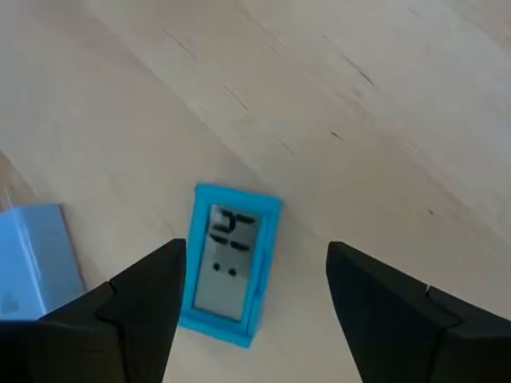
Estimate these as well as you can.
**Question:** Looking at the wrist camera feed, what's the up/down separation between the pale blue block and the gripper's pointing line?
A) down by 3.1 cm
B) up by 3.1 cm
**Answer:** A

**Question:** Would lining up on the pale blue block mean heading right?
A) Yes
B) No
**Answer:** B

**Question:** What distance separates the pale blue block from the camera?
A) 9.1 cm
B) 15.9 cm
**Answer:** B

